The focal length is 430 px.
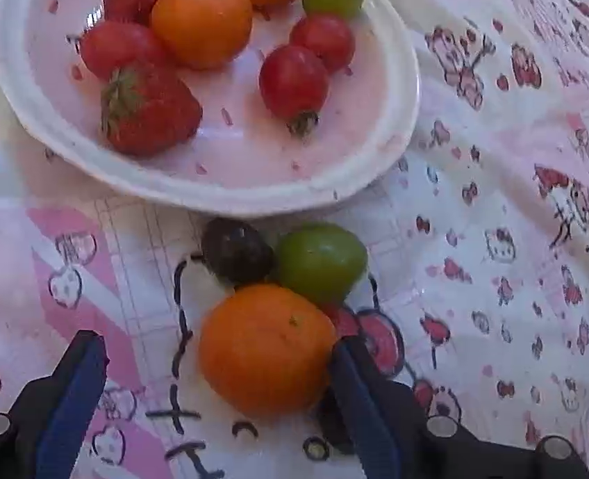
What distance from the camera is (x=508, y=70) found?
9.39 inches

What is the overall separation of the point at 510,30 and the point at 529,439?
25.2 cm

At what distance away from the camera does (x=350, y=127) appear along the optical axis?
18.8 cm

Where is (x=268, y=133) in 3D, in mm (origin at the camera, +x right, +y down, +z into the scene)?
(-11, -46, 181)

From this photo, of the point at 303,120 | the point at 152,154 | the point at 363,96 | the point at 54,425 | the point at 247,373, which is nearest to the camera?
the point at 54,425

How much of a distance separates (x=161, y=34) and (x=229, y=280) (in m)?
0.104

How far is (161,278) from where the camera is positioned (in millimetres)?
141

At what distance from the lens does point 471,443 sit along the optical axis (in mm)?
75

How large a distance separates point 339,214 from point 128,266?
0.084m

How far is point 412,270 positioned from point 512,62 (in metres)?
0.171

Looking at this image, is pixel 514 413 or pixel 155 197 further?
pixel 514 413

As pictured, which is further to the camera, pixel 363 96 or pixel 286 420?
pixel 363 96

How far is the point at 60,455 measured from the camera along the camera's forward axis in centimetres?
7.0

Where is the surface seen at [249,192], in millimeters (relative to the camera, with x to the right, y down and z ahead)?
(-15, -16, 143)

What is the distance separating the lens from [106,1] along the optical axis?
0.508 ft

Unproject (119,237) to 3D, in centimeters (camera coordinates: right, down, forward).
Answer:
(-5.9, -0.1, 13.7)

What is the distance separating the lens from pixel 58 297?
0.121 metres

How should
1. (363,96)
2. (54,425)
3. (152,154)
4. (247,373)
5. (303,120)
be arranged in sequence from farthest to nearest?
(363,96)
(303,120)
(152,154)
(247,373)
(54,425)

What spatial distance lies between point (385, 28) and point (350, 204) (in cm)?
10.5

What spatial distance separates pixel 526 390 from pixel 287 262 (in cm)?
12.5

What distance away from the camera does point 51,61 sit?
0.145 m

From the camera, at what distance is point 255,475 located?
12.1 cm

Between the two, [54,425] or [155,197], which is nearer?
[54,425]
